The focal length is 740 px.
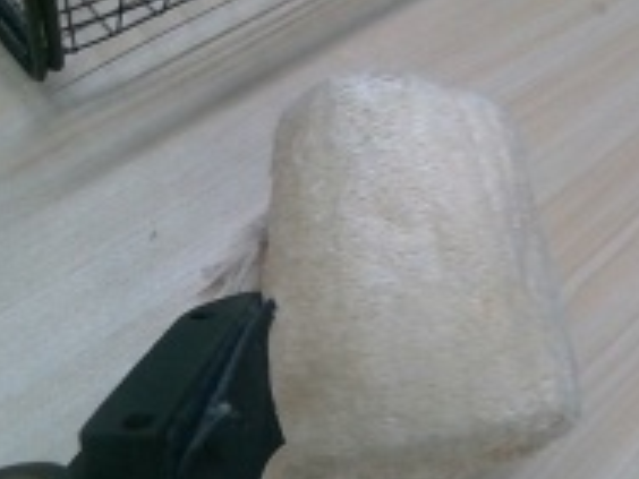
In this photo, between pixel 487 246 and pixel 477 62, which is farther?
pixel 477 62

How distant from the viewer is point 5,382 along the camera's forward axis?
0.556 feet

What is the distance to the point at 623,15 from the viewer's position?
10.19 inches

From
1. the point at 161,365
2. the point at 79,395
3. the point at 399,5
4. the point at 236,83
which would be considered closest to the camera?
the point at 161,365

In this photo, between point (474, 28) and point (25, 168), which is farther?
point (474, 28)

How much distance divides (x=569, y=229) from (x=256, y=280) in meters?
0.098

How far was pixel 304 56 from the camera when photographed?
0.218 meters

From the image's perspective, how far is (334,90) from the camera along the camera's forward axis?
154 millimetres

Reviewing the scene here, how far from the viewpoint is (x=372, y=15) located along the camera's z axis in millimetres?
229

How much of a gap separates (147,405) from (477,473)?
0.440 ft

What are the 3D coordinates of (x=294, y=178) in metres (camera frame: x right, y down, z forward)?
(-0.004, -0.012, 0.151)

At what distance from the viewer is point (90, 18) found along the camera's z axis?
0.673 ft

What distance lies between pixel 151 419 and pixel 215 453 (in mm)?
10

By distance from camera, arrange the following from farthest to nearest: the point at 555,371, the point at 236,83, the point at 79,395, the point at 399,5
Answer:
the point at 399,5 > the point at 236,83 > the point at 79,395 > the point at 555,371

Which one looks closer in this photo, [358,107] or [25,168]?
[358,107]

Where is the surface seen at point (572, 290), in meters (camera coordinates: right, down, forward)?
(0.076, 0.015, 0.213)

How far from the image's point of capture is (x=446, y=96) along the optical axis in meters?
0.155

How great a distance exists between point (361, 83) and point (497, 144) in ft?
0.101

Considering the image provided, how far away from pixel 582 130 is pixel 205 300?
5.28 inches

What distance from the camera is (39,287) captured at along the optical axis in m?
0.178

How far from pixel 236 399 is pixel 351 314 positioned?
5.1cm

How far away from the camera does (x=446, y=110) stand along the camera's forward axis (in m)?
0.153

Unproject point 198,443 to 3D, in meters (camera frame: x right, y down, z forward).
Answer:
(-0.012, 0.021, 0.076)
